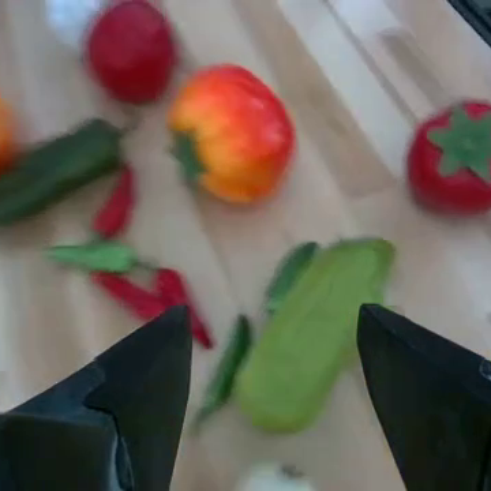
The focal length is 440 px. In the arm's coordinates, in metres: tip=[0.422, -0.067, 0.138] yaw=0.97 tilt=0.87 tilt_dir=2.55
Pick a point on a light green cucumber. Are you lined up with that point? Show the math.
Light green cucumber: pixel (313, 334)
Spot straight below the gripper: (258, 408)
Gap right in the picture ≈ 0.025 m
Gap up in the picture ≈ 0.032 m
Picture right, in the arm's axes = (cos(yaw), sin(yaw)) = (cos(0.97), sin(0.97)) = (0.565, 0.825)
Picture up, in the arm's axes = (-sin(yaw), cos(yaw)) = (-0.825, 0.565)
Move = gap right × picture right + gap up × picture up = 0.025 × (0.565, 0.825) + 0.032 × (-0.825, 0.565) = (-0.012, 0.039) m
Goal = tip + move = (0.422, -0.067) + (-0.012, 0.039) = (0.410, -0.028) m
Distance to move = √((-0.012)² + 0.039²) = 0.041 m
Lined up (within 0.02 m)? 0.041 ≥ 0.02, so no
